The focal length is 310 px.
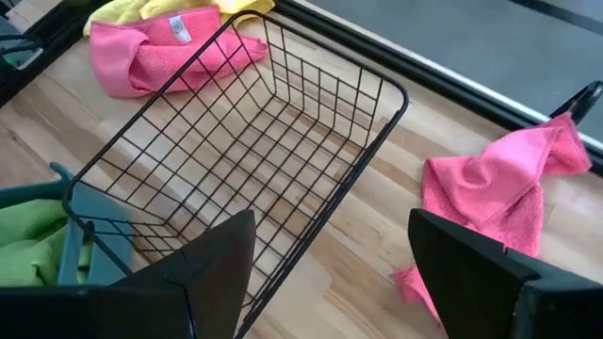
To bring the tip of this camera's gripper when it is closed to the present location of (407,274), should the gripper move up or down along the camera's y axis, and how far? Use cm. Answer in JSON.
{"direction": "down", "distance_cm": 9.5}

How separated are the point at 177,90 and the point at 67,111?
18.6 cm

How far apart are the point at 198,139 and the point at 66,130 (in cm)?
22.2

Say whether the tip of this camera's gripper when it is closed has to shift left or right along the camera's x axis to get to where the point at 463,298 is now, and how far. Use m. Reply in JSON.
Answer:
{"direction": "right", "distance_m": 0.028}

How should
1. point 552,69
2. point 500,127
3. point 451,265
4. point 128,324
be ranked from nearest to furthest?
point 128,324 → point 451,265 → point 500,127 → point 552,69

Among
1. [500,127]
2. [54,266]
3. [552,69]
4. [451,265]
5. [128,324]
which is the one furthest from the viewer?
[552,69]

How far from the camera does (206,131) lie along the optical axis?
442 millimetres

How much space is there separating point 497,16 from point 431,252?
1909 millimetres

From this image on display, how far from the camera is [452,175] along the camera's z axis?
0.355m

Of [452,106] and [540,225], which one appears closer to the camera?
[540,225]

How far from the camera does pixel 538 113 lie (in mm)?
382

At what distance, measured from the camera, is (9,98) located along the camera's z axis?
1.668 feet

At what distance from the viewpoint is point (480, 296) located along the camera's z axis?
70 millimetres

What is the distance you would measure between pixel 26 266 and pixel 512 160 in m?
0.505

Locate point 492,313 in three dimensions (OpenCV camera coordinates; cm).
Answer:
(4.0, 3.1, 6.6)

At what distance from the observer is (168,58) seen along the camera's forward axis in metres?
0.443

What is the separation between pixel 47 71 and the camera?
0.524 m

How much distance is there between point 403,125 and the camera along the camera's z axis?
41.1 cm

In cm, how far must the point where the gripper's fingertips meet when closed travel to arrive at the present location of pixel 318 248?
26.9

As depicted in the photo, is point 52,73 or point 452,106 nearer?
point 452,106

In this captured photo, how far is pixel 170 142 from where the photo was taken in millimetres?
442

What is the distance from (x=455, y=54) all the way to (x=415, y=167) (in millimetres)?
1375

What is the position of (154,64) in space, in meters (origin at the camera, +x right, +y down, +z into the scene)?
(-0.220, -0.155, 0.443)

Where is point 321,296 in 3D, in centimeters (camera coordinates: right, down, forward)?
(1.7, 14.2, 34.9)

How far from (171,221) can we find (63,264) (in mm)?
137

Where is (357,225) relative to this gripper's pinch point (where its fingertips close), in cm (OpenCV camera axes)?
(5.1, 4.7, 26.4)

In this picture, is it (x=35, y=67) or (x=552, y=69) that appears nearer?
(x=35, y=67)
